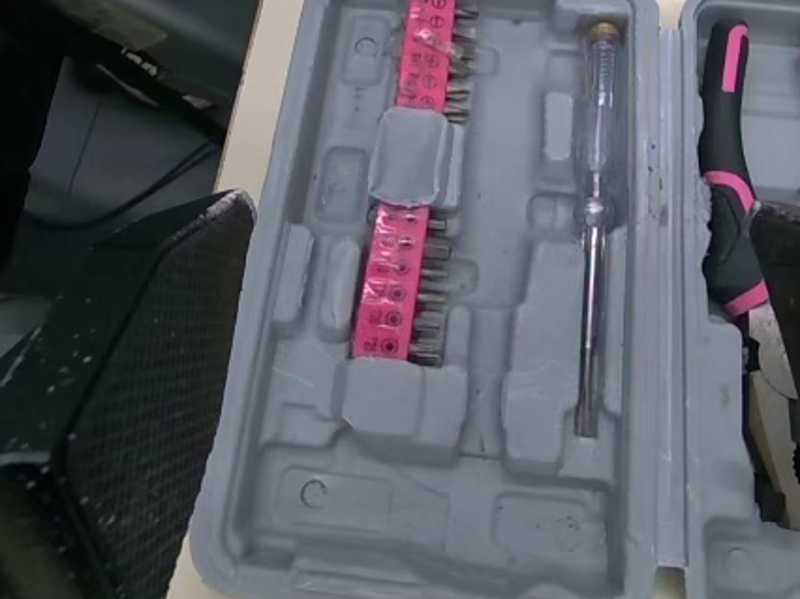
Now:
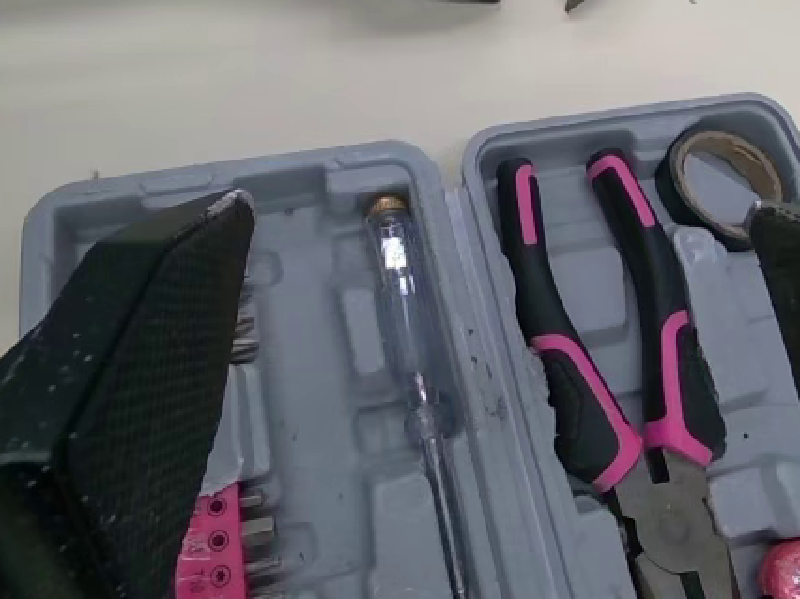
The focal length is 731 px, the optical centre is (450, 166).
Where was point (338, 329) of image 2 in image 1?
[537, 121]
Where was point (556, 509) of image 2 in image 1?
[690, 311]
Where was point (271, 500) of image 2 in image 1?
[451, 232]
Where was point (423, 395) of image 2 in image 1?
[596, 191]
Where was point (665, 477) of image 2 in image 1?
hidden
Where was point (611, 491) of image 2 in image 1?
[744, 314]
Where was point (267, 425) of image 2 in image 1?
[462, 175]
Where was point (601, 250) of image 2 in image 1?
[794, 123]
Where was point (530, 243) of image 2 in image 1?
[727, 90]
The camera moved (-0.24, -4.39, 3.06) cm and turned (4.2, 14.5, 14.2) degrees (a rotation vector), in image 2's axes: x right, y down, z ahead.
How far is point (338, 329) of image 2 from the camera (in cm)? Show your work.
Match in image 1: (537, 121)
Lens distortion: small
Corrected for the turn = (537, 121) rotated by (-4.2, -14.5, -14.2) degrees = (346, 177)
Disparity in y = 177 − 329 = -152 px
Pixels from centre = 177 − 166 = 11 px
Depth = (focal length × move down − pixels from centre × move ahead) ÷ disparity = (731 × (-4.39) − 11 × 3.06) ÷ (-152) = (-3209.09 − 33.66) ÷ (-152) = -3242.75 ÷ (-152) = 21.3 cm
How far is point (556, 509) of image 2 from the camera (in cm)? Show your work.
Match in image 1: (690, 311)
Lens distortion: small
Corrected for the turn = (690, 311) rotated by (-4.2, -14.5, -14.2) degrees = (534, 319)
Disparity in y = 319 − 509 = -190 px
Pixels from centre = 319 − 166 = 153 px
Depth = (focal length × move down − pixels from centre × move ahead) ÷ disparity = (731 × (-4.39) − 153 × 3.06) ÷ (-190) = (-3209.09 − 468.18) ÷ (-190) = -3677.27 ÷ (-190) = 19.4 cm
